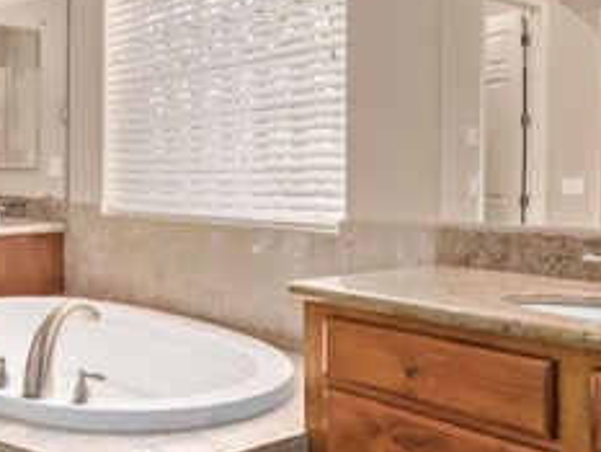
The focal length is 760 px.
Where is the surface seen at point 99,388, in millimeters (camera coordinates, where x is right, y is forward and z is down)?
(-741, 2712, 589)

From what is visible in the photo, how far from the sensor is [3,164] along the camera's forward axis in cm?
376

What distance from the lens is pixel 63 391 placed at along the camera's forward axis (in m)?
2.68

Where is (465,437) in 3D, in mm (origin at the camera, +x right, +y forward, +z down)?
(278, 1440, 371)

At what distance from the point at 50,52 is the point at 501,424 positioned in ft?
9.09

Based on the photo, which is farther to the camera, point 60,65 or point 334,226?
point 60,65

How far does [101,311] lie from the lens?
2712mm

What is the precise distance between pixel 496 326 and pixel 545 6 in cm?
89

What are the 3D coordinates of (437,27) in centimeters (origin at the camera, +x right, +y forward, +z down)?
(34, 201, -51)

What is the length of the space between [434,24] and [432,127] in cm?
27

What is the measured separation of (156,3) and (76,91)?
0.64 metres

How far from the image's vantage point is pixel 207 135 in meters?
2.72

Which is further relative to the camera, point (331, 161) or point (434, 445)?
point (331, 161)

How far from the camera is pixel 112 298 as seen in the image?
312cm

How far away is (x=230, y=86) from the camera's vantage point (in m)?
2.64

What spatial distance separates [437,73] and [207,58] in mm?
987

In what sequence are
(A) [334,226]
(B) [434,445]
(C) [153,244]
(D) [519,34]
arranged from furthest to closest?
(C) [153,244] → (A) [334,226] → (D) [519,34] → (B) [434,445]

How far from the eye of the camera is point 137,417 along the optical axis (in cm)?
158

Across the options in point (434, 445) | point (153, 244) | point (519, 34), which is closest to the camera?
point (434, 445)

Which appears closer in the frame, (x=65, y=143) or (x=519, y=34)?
(x=519, y=34)

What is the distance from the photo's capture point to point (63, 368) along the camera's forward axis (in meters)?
2.69

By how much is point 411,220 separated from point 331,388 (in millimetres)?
599

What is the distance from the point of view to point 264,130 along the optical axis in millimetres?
2531
